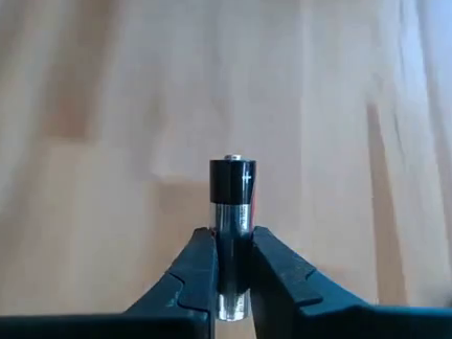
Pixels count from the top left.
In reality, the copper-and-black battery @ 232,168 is 11 mm wide.
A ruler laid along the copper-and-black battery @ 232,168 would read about 47 mm.
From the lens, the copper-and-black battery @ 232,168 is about 98 mm away.
